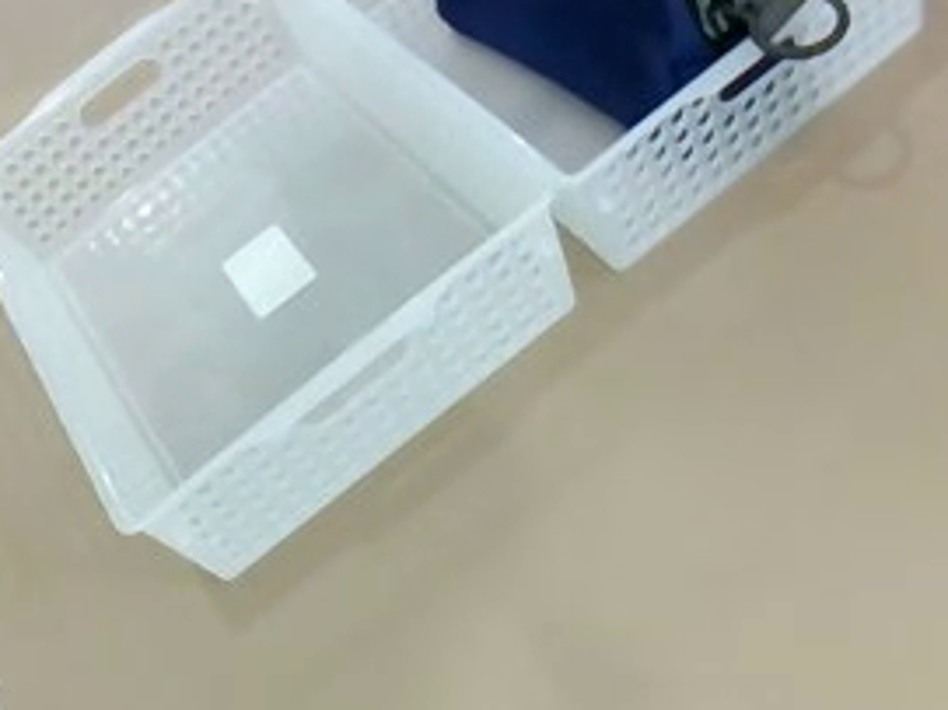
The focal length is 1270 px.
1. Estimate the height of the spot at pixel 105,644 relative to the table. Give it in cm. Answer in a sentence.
Relative to the table, the height of the spot at pixel 105,644 is 0.0 centimeters.
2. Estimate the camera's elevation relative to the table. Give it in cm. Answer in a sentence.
The camera is 42.0 centimeters above the table.
